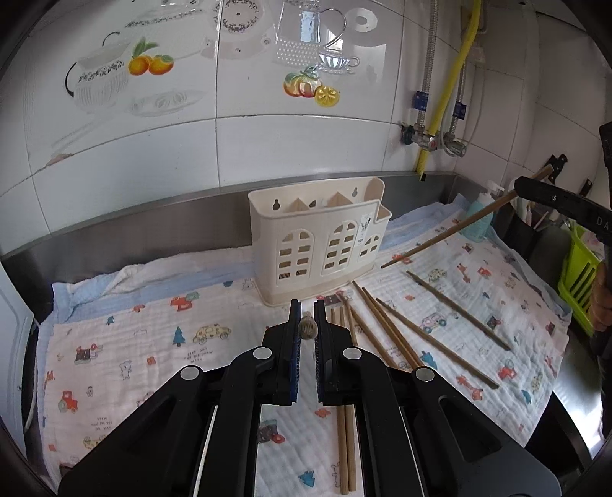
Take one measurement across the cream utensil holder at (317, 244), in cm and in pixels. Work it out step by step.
Real size ≈ 15.5 cm
Edges: (312, 181), (330, 290)
Apparent size = √((330 − 312)² + (290 − 181)²) = 110 px
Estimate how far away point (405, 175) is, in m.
0.475
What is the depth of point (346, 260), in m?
0.318
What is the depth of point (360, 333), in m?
0.283
